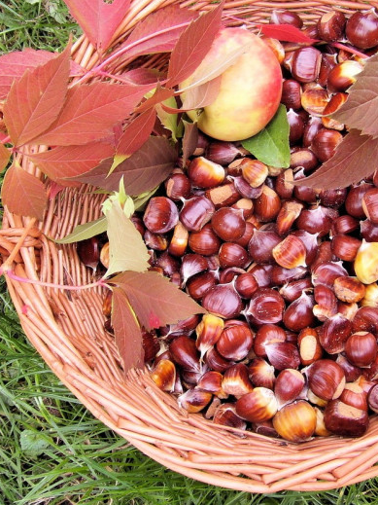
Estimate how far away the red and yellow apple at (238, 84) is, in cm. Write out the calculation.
Edge pixels: (268, 43), (202, 132)
Real size ≈ 8.5 cm
Size in the image = sqrt((268 - 202)^2 + (132 - 43)^2) = 111 px
Focal length ≈ 850 px
Distance from the camera = focal length * real size / size in the image = 850 * 8.5 / 111 = 65.1 cm
